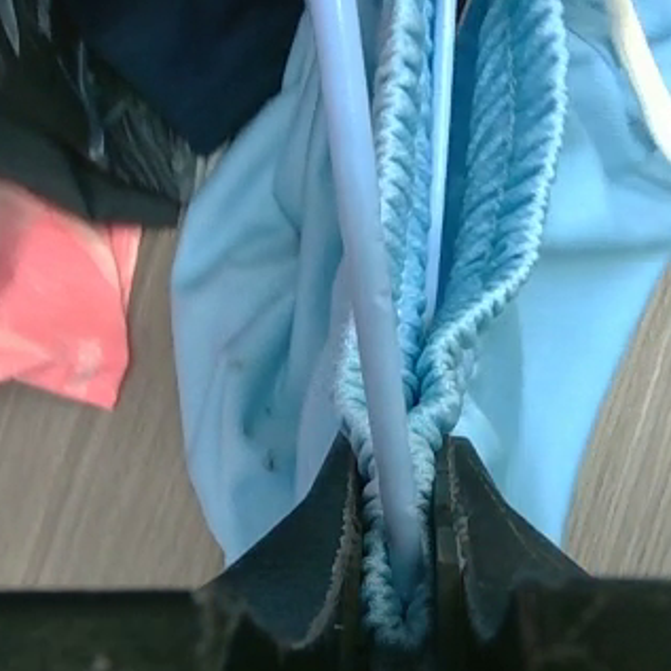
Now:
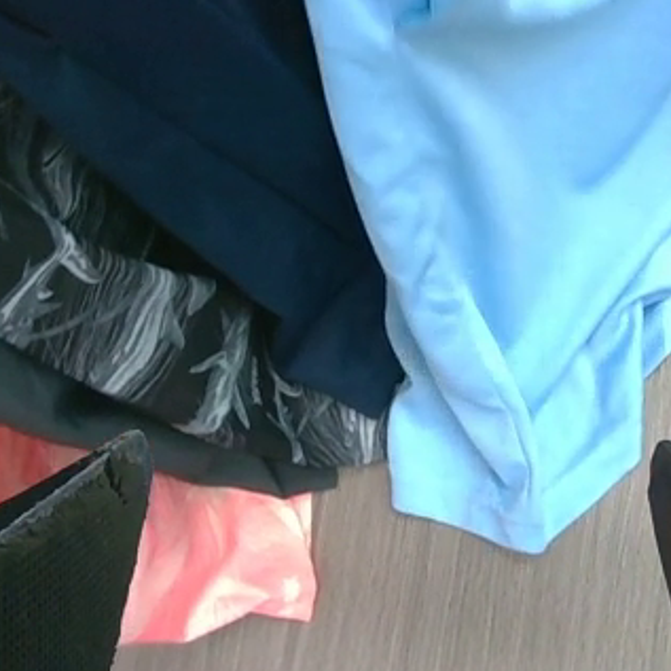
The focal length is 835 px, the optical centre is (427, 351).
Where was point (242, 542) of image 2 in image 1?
[21, 275]
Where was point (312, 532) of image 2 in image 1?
[133, 284]
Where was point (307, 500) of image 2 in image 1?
[134, 238]
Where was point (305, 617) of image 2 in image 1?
[106, 401]
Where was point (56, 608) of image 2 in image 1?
on the gripper
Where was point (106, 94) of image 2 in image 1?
out of view
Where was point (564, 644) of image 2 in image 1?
hidden
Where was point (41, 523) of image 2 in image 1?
on the gripper
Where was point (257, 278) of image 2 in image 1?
out of view
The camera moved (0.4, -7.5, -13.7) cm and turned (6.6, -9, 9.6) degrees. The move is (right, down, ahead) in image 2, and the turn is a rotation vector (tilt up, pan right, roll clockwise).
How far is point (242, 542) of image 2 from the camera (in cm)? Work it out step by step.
In image 1: (21, 275)
Lens distortion: small
Corrected for the turn = (21, 275) rotated by (-6.6, 9, -9.6) degrees = (174, 427)
Shift in y = 427 - 542 = -115 px
Pixels from centre = 427 - 351 = 76 px
Depth = (focal length × move down - pixels from centre × move ahead) / shift = (835 × (-7.5) - 76 × (-13.7)) / (-115) = (-6262.5 - (-1041.2)) / (-115) = -5221.3 / (-115) = 45.4 cm
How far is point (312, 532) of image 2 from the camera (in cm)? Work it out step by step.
In image 1: (133, 284)
Lens distortion: small
Corrected for the turn = (133, 284) rotated by (-6.6, 9, -9.6) degrees = (274, 418)
Shift in y = 418 - 532 = -114 px
Pixels from centre = 418 - 351 = 67 px
Depth = (focal length × move down - pixels from centre × move ahead) / shift = (835 × (-7.5) - 67 × (-13.7)) / (-114) = (-6262.5 - (-917.9)) / (-114) = -5344.6 / (-114) = 46.9 cm
